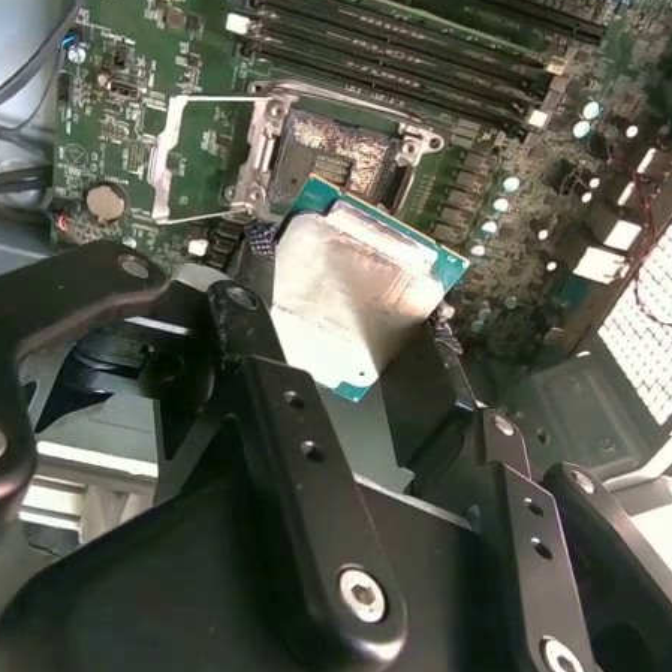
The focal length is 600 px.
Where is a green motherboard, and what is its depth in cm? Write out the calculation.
Position in the image: (469, 107)
Endpoints: (77, 41), (605, 176)
Size in the image = sqrt((605 - 77)^2 + (176 - 41)^2) = 545 px
Real size ≈ 27.3 cm
Distance from the camera = focal length * real size / size in the image = 600 * 27.3 / 545 = 30.1 cm
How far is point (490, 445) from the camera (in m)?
0.110
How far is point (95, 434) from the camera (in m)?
0.243
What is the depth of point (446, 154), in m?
0.308
